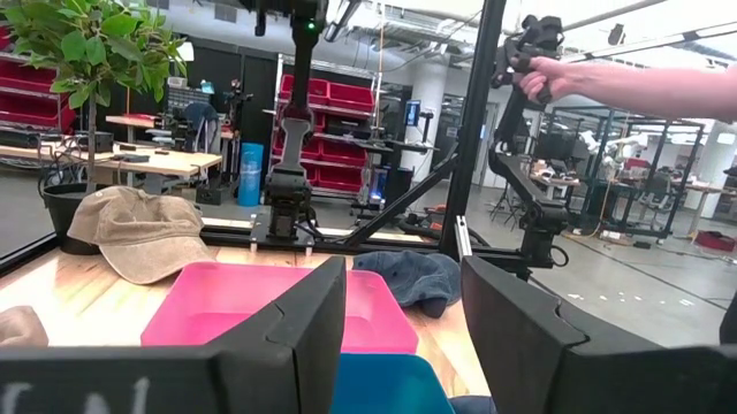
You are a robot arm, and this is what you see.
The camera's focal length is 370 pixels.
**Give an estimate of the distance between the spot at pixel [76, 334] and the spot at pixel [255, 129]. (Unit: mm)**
4509 mm.

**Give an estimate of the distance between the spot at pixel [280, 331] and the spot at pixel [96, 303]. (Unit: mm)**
543 mm.

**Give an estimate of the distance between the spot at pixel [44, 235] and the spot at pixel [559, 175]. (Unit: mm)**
5320 mm.

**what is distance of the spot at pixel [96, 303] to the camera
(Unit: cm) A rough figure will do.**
48 cm.

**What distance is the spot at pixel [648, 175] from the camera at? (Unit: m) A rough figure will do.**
4.70 m.

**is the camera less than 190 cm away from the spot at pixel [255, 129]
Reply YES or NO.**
NO.

